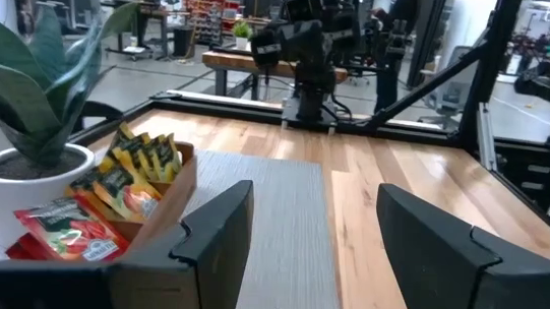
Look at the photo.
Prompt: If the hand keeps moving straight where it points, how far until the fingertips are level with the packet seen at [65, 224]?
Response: 5.3 inches

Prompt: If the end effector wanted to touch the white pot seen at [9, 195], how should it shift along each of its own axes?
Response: 10.6 inches left / 3.6 inches down / 6.5 inches forward

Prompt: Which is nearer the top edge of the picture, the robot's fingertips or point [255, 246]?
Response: the robot's fingertips

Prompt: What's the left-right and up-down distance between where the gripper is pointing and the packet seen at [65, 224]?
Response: 7.8 inches left / 4.0 inches down

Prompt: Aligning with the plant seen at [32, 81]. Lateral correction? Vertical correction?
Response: 8.4 inches left / 0.5 inches up

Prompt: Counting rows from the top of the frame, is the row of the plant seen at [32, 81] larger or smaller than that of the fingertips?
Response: smaller

